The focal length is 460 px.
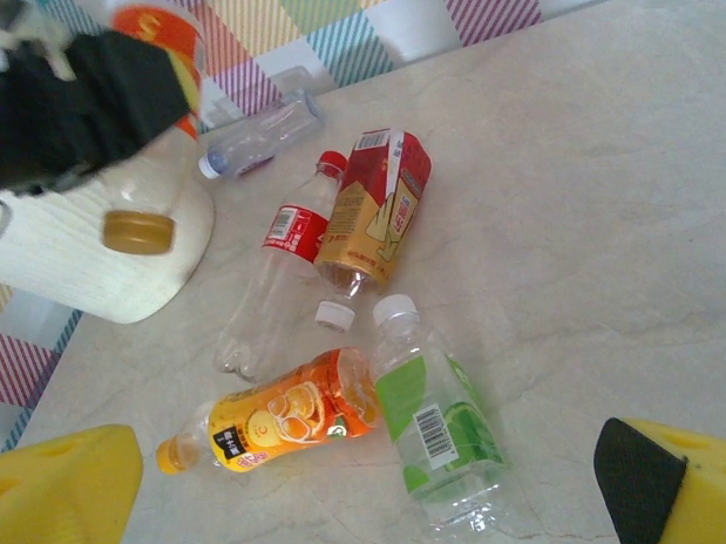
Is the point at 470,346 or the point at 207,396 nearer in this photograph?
the point at 470,346

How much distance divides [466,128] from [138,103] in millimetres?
313

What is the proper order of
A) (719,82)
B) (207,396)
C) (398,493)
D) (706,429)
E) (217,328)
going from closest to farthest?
(706,429)
(398,493)
(719,82)
(207,396)
(217,328)

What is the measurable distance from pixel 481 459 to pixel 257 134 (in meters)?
0.47

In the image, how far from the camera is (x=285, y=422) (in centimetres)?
32.7

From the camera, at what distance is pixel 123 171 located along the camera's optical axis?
260 mm

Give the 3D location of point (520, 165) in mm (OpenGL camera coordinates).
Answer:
(136, 92, -398)

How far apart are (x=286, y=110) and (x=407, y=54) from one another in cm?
16.1

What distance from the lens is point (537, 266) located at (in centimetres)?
34.6

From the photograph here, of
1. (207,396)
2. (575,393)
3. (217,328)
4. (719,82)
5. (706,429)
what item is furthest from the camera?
(217,328)

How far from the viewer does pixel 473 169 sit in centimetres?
42.4

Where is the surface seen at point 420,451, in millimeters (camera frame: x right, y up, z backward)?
(33, -104, -266)

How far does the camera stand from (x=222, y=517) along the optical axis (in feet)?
1.26

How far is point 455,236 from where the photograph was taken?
0.40 metres

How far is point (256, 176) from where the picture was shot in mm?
614

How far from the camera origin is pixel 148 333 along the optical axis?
569 millimetres

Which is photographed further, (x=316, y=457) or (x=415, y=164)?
(x=415, y=164)

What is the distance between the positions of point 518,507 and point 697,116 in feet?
0.99

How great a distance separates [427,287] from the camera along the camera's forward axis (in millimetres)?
388

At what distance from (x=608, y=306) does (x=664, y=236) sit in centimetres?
6.2

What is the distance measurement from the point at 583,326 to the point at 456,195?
0.544ft

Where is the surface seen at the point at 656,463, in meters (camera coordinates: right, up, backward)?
(0.048, -0.032, -0.075)

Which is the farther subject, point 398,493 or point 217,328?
point 217,328
